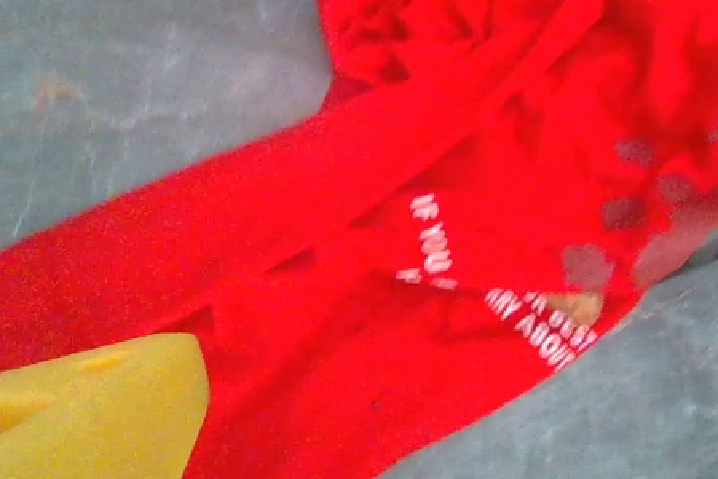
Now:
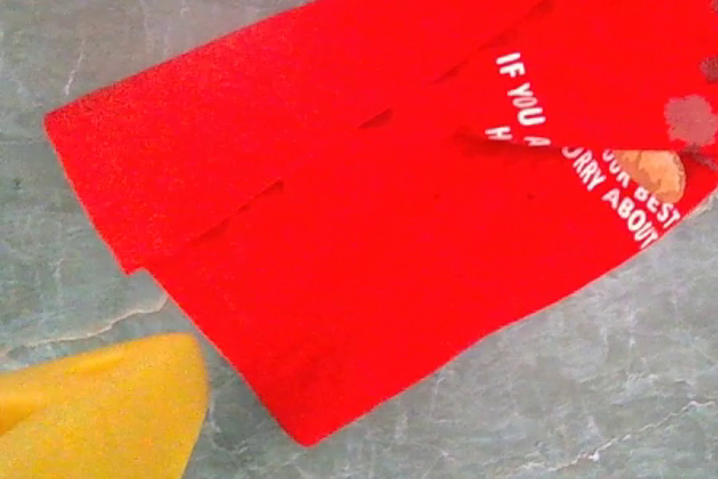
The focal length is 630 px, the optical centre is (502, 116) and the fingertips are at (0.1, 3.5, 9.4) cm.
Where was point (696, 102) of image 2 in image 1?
[590, 251]
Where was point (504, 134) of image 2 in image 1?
[414, 276]
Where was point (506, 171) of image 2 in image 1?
[419, 306]
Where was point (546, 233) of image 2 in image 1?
[460, 361]
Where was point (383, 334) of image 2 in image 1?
[300, 462]
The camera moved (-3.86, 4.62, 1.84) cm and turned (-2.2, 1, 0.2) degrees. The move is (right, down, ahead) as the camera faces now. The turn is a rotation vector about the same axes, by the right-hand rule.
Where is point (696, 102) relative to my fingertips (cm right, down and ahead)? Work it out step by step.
In image 1: (590, 251)
Lens distortion: small
With the camera's turn undone = (590, 251) rotated by (2.2, -1, -0.2) degrees = (579, 225)
Shift in y = 225 - 102 = 123 px
Pixels from centre = 225 - 116 = 109 px
Depth = (focal length · move down - pixels from centre · move ahead) / shift = (630 · 4.62 - 109 · 1.84) / 123 = (2910.6 - 200.56) / 123 = 2710.04 / 123 = 22.0 cm
Right of the camera = (x - centre x) · depth / focal length = (696 - 502) · 22.0 / 630 = 6.8 cm
Down from the camera = (y - centre y) · depth / focal length = (102 - 116) · 22.0 / 630 = -0.5 cm
From the fingertips = (right, down, depth) - fingertips = (6.8, -0.5, 22.0) - (0.1, 3.5, 9.4) = (6.7, -4.0, 12.6) cm
Between the fingers? no
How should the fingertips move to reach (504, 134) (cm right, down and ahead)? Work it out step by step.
In image 1: (414, 276)
Lens distortion: small
With the camera's turn undone = (414, 276) rotated by (2.2, -1, -0.2) degrees = (404, 251)
Shift in y = 251 - 134 = 117 px
Pixels from centre = 251 - 116 = 135 px
Depth = (focal length · move down - pixels from centre · move ahead) / shift = (630 · 4.62 - 135 · 1.84) / 117 = (2910.6 - 248.4) / 117 = 2662.2 / 117 = 22.8 cm
Right of the camera = (x - centre x) · depth / focal length = (504 - 502) · 22.8 / 630 = 0.1 cm
Down from the camera = (y - centre y) · depth / focal length = (134 - 116) · 22.8 / 630 = 0.7 cm
From the fingertips = (right, down, depth) - fingertips = (0.1, 0.7, 22.8) - (0.1, 3.5, 9.4) = (0.0, -2.8, 13.4) cm
Between the fingers? no
